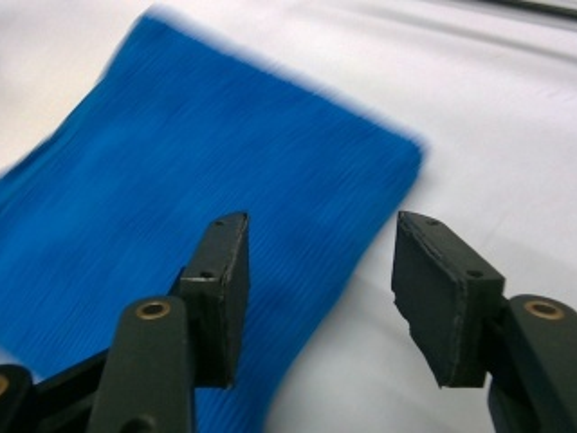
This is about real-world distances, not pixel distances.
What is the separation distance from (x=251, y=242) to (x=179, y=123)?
78mm

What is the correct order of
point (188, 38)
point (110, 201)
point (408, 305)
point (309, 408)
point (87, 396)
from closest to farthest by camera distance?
point (87, 396) → point (408, 305) → point (309, 408) → point (110, 201) → point (188, 38)

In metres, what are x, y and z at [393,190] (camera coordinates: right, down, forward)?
(0.041, -0.010, 0.154)

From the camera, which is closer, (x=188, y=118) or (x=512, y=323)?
(x=512, y=323)

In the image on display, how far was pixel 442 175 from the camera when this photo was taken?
153 millimetres

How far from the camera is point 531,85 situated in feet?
0.546

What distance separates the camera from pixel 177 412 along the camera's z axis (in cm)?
4.7

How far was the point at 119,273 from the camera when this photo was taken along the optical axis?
0.157 m

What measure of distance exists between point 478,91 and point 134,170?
0.159 m

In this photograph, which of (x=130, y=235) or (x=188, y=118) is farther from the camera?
(x=188, y=118)

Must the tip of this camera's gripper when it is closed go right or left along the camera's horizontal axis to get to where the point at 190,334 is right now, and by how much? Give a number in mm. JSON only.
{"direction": "left", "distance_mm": 26}

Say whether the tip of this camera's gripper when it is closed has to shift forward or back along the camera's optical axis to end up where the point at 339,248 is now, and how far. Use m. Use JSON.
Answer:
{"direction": "forward", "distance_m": 0.034}

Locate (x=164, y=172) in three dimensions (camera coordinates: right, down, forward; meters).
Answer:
(-0.056, -0.020, 0.178)

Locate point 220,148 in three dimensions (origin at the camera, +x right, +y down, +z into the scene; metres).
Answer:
(-0.031, -0.031, 0.180)

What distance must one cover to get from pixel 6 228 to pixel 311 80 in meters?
0.160

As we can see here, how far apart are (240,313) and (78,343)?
8.3 centimetres

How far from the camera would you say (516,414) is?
0.061 m

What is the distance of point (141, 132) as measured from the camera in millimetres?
193

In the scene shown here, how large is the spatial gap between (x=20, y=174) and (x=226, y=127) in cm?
10.8

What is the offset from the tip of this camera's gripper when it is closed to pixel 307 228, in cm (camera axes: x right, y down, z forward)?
(-0.1, -0.2, 4.0)

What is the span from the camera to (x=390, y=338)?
127mm

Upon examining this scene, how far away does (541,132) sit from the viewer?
0.154 metres

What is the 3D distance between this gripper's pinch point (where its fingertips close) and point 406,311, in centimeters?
3.2

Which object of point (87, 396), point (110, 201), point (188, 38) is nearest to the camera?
point (87, 396)

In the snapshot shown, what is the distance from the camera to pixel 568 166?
0.474 ft

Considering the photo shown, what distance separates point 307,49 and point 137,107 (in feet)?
0.305

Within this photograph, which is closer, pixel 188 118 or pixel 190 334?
pixel 190 334
